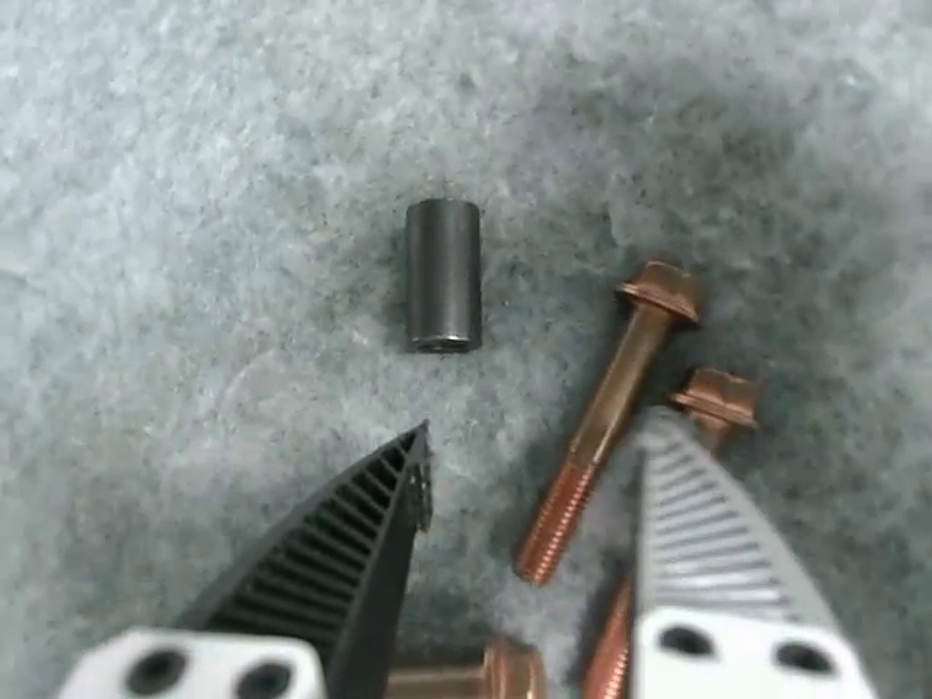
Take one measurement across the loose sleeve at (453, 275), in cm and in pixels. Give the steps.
Actual size ≈ 1.7 cm
Edge pixels: (407, 276), (481, 275)
Size in the image = √((481 − 407)² + (276 − 275)²) = 74 px
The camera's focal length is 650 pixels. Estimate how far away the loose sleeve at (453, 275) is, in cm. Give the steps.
Distance = focal length × actual size / size in the image = 650 × 1.7 / 74 = 14.9 cm
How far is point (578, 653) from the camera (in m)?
0.138
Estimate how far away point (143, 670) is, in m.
0.072
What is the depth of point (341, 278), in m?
0.165
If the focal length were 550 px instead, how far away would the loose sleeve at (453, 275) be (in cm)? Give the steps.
Distance = focal length × actual size / size in the image = 550 × 1.7 / 74 = 12.6 cm
